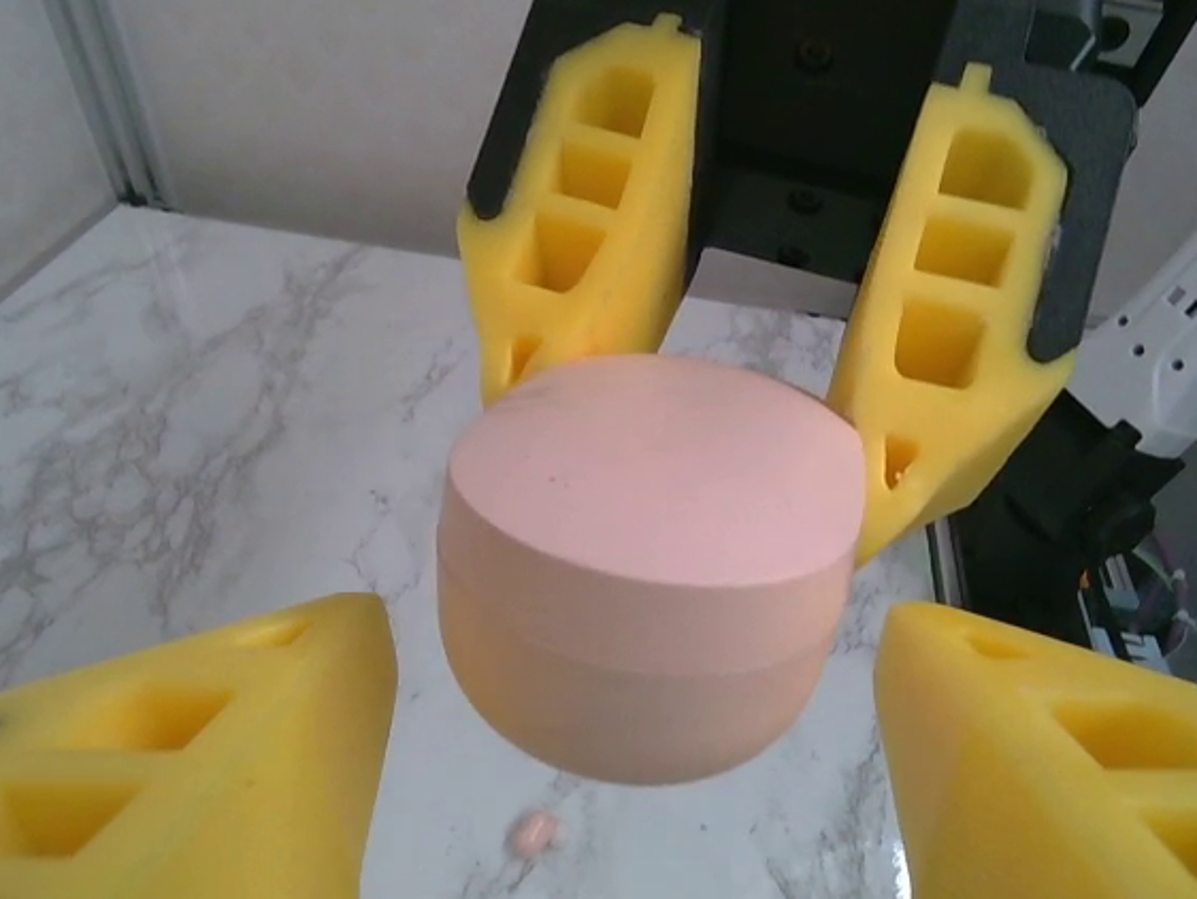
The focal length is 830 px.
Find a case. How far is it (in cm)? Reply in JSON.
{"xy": [642, 580], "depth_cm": 6.2}
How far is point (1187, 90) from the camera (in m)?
0.599
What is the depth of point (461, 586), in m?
0.072
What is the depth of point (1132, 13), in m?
0.121
